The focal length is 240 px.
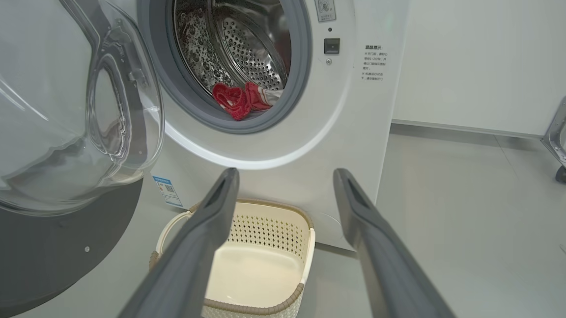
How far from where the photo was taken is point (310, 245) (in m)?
0.40

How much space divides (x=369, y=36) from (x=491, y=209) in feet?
2.05

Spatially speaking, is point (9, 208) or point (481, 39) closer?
point (9, 208)

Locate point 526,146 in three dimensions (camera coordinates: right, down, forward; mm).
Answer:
(838, -41, 824)

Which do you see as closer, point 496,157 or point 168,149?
point 168,149

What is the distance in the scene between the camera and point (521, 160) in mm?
772

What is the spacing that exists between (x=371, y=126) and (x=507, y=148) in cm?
80.1

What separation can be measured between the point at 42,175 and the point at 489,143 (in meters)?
1.15

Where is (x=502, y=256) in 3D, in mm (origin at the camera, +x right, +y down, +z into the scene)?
(478, 213, 526)

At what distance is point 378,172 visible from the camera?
0.39 metres

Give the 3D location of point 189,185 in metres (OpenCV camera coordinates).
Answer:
(-0.224, 0.064, 0.577)

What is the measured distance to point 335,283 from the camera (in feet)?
1.63

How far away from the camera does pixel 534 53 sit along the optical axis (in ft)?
2.13

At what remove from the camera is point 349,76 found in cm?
31.9

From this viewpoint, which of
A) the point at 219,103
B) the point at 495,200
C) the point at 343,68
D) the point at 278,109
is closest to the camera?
the point at 343,68

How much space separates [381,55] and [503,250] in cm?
55.6

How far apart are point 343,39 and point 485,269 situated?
55.3 cm

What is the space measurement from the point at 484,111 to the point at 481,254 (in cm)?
50.1

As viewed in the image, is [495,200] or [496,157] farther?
[496,157]

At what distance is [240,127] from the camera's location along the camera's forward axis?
44.6cm

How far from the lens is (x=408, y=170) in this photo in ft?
2.54

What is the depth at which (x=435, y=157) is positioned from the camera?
81.9 centimetres

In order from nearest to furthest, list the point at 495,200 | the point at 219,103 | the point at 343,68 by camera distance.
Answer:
the point at 343,68 < the point at 219,103 < the point at 495,200
